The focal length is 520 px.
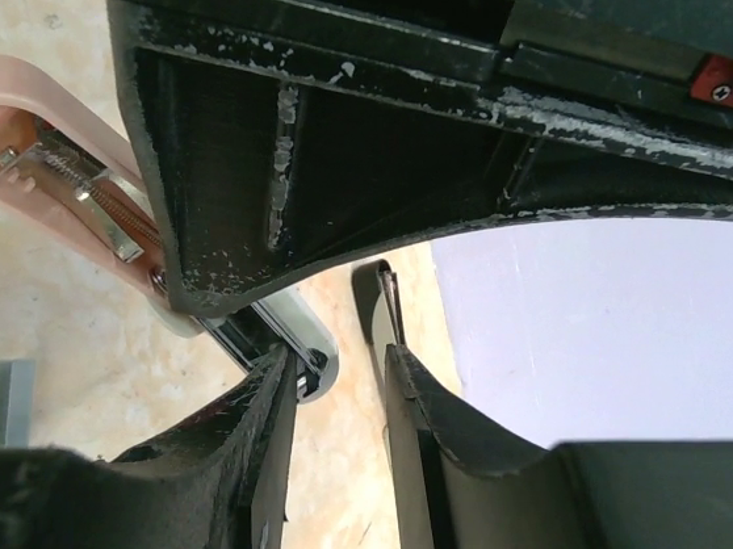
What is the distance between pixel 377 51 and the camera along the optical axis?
0.211 ft

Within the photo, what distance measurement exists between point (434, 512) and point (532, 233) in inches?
18.95

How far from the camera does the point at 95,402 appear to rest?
0.215 meters

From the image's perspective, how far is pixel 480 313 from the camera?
56.1cm

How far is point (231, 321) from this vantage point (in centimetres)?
13.6

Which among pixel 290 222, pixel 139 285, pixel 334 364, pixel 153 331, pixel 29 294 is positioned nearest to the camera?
pixel 290 222

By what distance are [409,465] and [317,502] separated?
0.907 ft

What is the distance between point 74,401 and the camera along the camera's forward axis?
207mm

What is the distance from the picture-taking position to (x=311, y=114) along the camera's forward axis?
8.3cm

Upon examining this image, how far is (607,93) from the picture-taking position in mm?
73

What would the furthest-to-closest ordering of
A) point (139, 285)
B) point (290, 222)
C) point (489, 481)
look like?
point (139, 285), point (290, 222), point (489, 481)

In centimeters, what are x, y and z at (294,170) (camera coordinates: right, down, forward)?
(-1.3, -1.9, 9.2)

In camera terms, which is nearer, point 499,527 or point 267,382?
point 499,527

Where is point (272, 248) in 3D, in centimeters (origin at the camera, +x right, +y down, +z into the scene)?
(-2.0, -0.5, 10.9)

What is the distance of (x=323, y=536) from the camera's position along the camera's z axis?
0.338 m

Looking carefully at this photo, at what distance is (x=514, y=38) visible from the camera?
2.68 inches

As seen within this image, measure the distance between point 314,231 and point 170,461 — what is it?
0.054 metres

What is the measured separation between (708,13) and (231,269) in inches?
3.66

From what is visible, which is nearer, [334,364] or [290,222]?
[290,222]

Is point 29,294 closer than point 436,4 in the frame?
No

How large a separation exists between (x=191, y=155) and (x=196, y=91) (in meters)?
0.014

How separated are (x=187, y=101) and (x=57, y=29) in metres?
0.193

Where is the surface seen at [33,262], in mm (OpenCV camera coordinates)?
(-132, -5, 200)
